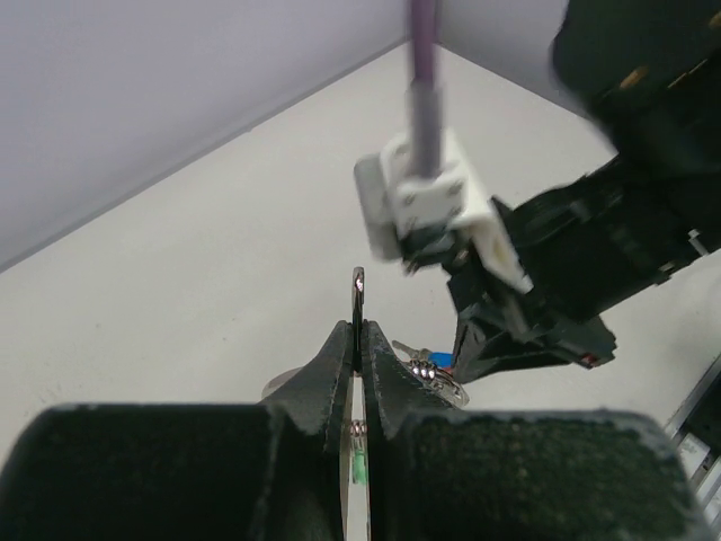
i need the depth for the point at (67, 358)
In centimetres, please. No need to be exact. 53
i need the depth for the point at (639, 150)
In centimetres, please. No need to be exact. 15
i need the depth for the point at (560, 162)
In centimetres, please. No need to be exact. 65
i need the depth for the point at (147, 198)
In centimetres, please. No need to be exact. 66
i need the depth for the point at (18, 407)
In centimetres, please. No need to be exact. 50
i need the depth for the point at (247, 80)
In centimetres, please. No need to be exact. 71
